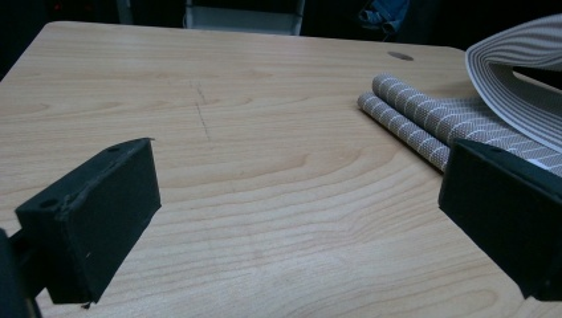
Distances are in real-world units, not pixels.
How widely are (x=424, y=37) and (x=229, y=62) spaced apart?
1.417m

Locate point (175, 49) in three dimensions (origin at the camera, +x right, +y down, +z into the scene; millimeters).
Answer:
(-135, -140, 365)

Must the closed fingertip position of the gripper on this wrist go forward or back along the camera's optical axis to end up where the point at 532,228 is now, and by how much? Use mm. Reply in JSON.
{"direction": "back", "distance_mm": 44}

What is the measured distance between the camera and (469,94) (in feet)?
1.386

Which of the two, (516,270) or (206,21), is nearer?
(516,270)

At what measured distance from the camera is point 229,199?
17.7cm

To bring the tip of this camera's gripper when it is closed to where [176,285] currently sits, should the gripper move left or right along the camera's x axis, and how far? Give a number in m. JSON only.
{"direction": "left", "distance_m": 0.052}

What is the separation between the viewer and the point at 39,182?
0.161 m

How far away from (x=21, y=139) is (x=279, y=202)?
0.569ft

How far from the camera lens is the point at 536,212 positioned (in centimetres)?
6.3

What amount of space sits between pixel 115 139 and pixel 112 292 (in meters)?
0.117

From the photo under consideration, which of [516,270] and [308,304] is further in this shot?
[308,304]

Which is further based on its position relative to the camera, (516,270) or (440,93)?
(440,93)

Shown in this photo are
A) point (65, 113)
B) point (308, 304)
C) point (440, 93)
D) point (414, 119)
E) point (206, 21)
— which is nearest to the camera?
point (308, 304)

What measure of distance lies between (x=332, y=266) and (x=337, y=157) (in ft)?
0.338

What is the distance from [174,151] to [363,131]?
0.562 ft

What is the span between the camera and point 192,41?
1.316 ft

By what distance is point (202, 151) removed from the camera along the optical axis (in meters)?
0.209

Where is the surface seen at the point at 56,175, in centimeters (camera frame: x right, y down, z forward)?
(-13.2, 1.0, 16.7)

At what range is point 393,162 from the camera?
24.0cm

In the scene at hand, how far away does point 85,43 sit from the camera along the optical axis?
33.4 cm

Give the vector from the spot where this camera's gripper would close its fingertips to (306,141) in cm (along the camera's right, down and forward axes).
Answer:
(1.7, -1.1, 13.6)

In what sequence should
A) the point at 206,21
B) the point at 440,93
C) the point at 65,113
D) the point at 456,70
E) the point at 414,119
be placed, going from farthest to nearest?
the point at 206,21 → the point at 456,70 → the point at 440,93 → the point at 414,119 → the point at 65,113

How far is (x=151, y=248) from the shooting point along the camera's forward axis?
142 mm

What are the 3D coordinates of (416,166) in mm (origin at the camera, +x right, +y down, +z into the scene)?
(114, 6, 241)

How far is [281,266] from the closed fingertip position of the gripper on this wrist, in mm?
70

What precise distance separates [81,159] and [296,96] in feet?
0.676
